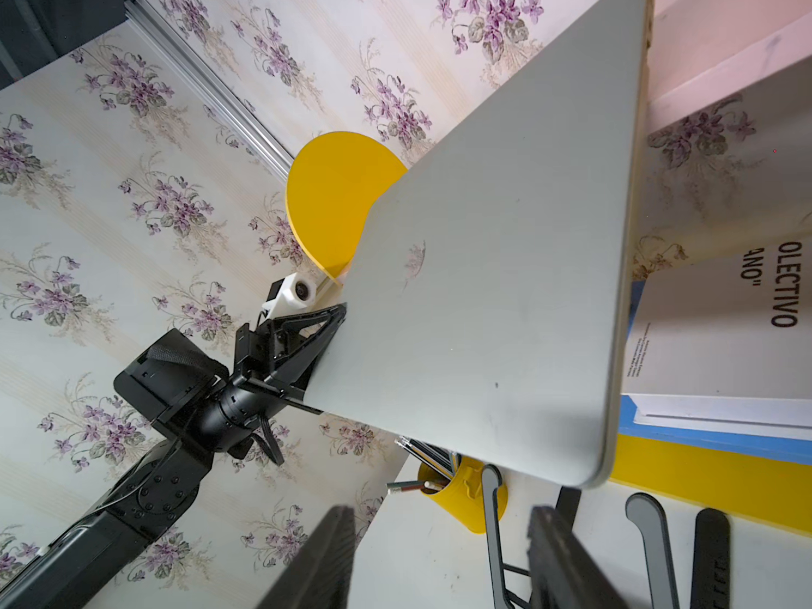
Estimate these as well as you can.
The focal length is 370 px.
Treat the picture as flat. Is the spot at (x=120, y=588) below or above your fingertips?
below
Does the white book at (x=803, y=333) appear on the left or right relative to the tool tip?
right
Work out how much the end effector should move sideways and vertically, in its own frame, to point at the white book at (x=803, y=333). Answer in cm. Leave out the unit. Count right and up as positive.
[26.5, -4.0]
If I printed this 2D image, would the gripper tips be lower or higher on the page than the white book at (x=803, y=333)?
lower
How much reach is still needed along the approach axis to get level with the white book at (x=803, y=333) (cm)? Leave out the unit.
17.1
